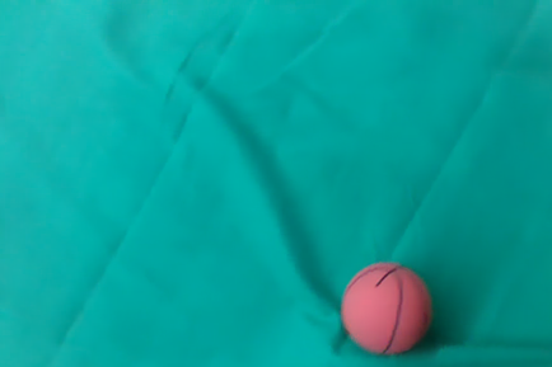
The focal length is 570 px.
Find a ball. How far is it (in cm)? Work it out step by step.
Position in the image: (387, 311)
Edges: (386, 263), (386, 353)
Size in the image = 353 - 263 = 90 px
Actual size ≈ 5.9 cm
Depth = focal length × actual size / size in the image = 570 × 5.9 / 90 = 37.4 cm
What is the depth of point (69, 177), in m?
0.421
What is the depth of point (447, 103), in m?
0.418
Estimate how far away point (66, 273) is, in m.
0.421
